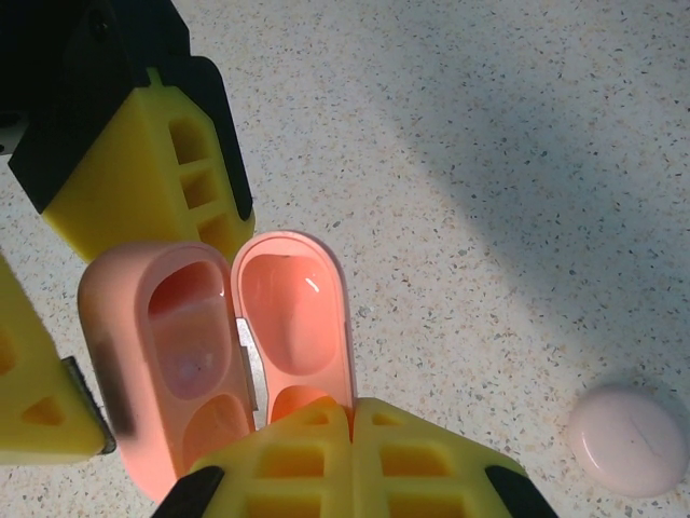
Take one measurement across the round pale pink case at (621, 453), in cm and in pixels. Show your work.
Real size ≈ 4.7 cm
Edges: (604, 485), (653, 399)
Apparent size = √((653 − 604)² + (485 − 399)²) = 99 px
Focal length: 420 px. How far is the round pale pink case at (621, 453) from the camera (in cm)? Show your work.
Distance = focal length × real size ÷ apparent size = 420 × 4.7 ÷ 99 = 19.9 cm
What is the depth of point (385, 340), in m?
0.256
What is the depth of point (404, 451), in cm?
7.1
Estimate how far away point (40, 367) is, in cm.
6.5
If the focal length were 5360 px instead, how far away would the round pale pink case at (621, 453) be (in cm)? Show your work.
Distance = focal length × real size ÷ apparent size = 5360 × 4.7 ÷ 99 = 254.5 cm
